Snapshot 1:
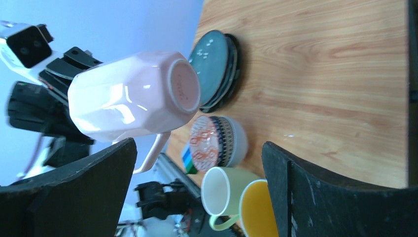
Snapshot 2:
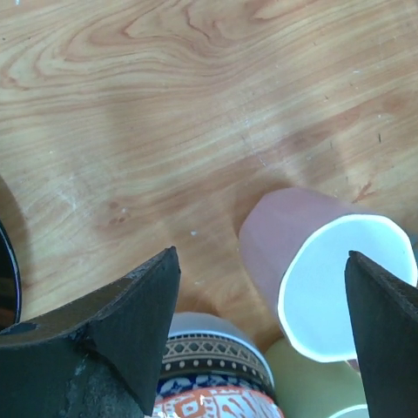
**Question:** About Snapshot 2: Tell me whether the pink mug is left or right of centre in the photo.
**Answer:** Right

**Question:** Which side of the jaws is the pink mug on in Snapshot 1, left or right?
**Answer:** Left

